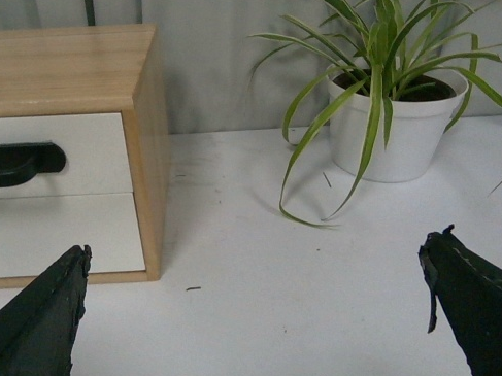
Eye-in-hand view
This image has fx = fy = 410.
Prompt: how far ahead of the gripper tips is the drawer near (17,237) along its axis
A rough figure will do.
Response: The drawer near (17,237): 23 cm.

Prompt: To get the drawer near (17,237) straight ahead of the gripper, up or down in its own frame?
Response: In the tool frame, pointing straight at the drawer near (17,237) requires the gripper to move down.

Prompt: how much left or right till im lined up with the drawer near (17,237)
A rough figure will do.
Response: Roughly 19 cm to the left for the drawer near (17,237).

